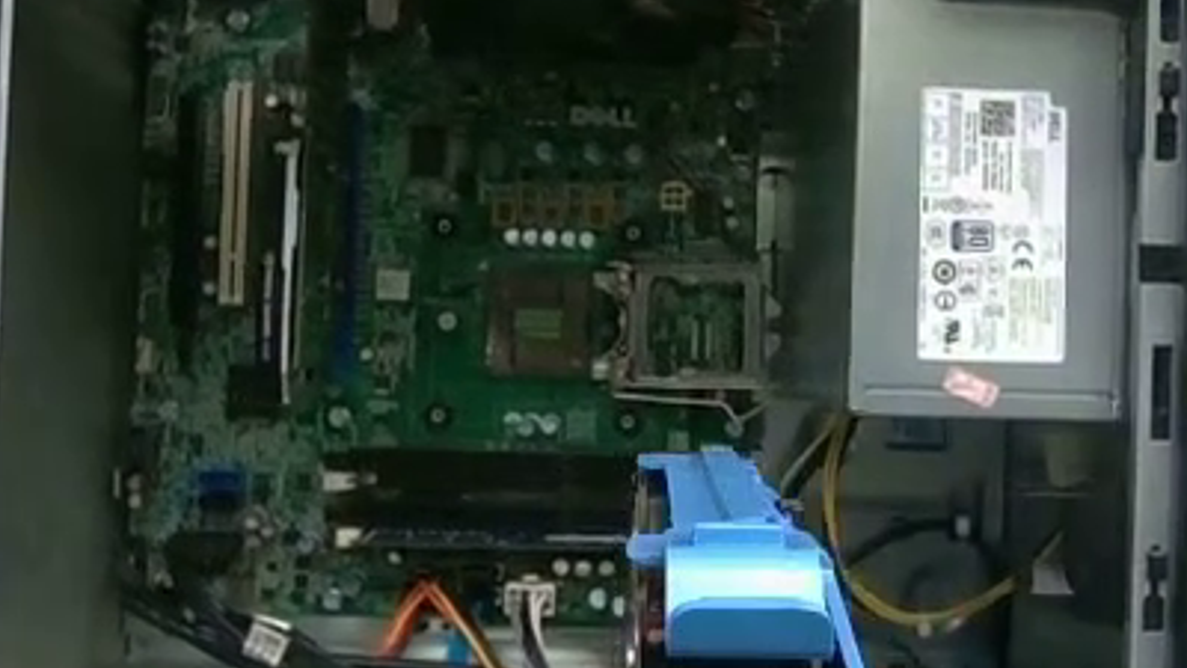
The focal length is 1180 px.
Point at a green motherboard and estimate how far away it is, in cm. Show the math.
Pixel: (440, 280)
Endpoints: (142, 298), (764, 323)
Size in pixels = sqrt((764 - 142)**2 + (323 - 298)**2) = 623 px
Actual size ~ 24.2 cm
Depth = focal length * actual size / size in pixels = 1180 * 24.2 / 623 = 45.8 cm
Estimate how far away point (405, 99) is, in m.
0.466
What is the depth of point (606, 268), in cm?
46.4
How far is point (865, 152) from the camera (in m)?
0.333
